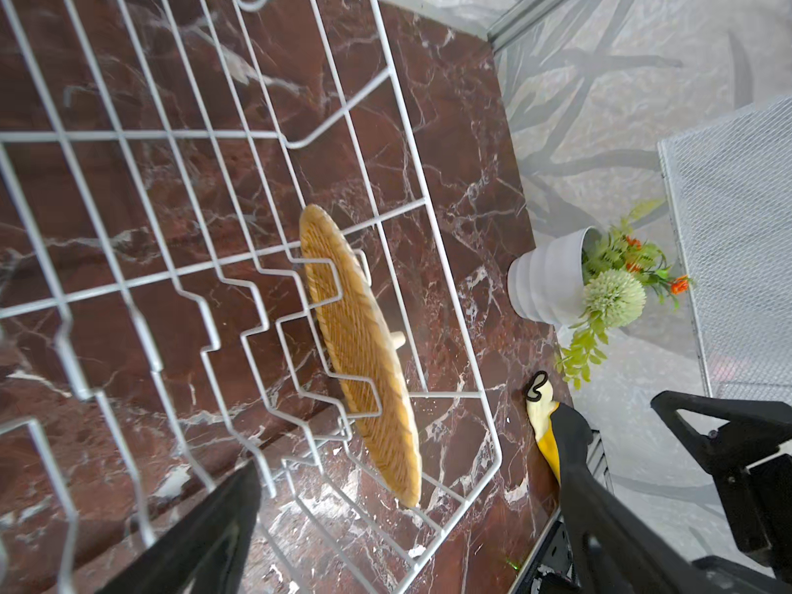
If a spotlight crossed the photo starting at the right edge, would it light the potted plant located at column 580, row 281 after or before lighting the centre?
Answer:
before
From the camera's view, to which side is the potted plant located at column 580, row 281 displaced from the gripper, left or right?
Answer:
right
